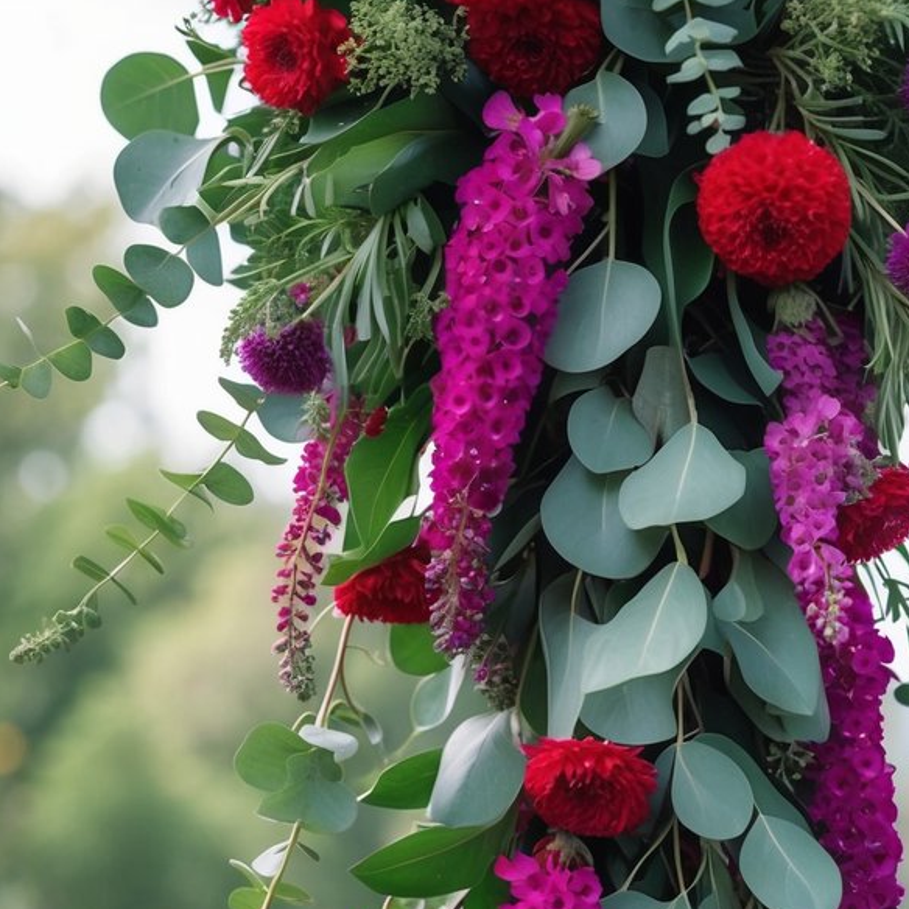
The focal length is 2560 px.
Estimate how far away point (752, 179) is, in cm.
102.2
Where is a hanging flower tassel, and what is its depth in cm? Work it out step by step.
Location: (497, 340)
Opposite edges: (444, 651), (542, 98)
Size in the image = sqrt((542 - 444)^2 + (651 - 98)^2) = 562 px
True size: about 22.5 cm
Depth = focal length * true size / size in the image = 2560 * 22.5 / 562 = 102.5 cm
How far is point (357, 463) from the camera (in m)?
1.108
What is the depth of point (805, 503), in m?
1.021
